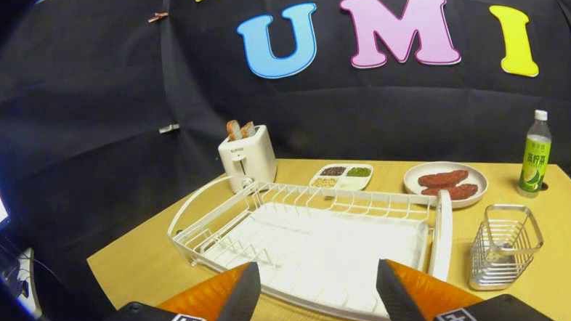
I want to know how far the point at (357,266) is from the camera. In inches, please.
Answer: 12 in.
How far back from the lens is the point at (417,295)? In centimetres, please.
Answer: 8 cm.
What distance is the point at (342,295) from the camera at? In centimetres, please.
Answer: 25 cm.
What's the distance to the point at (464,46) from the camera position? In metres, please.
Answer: 0.48 m.
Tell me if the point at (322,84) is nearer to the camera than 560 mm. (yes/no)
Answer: No.
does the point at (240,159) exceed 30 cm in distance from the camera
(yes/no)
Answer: Yes.
